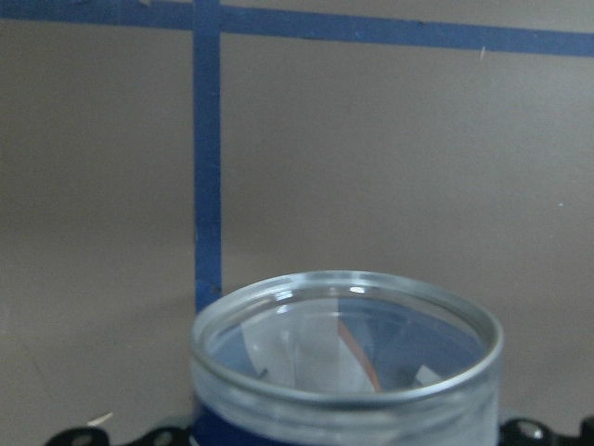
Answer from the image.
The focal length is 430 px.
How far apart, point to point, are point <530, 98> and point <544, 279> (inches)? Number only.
3.1
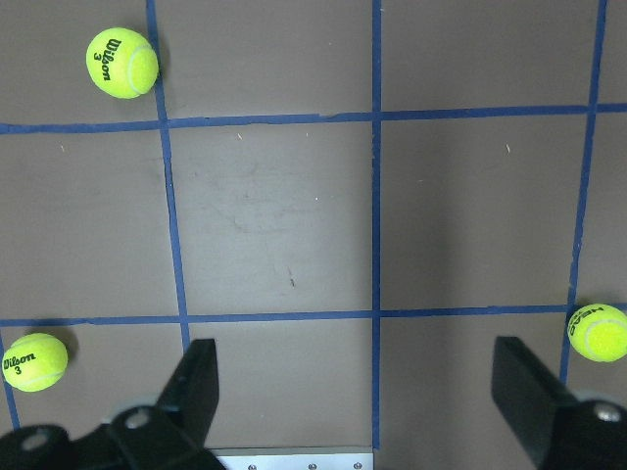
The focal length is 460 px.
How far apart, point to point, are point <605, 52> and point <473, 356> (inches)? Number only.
15.0
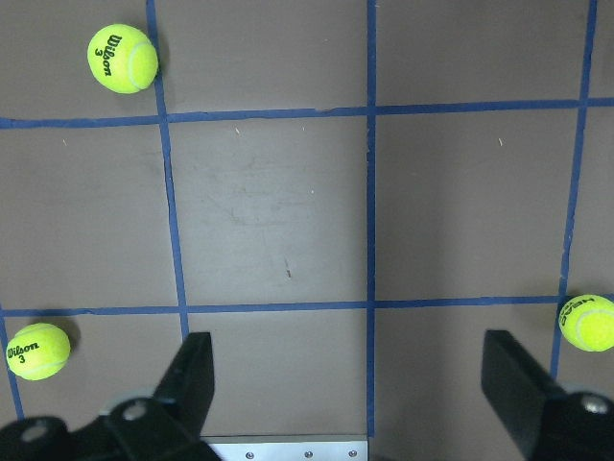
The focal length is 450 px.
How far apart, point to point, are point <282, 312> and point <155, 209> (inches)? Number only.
7.9
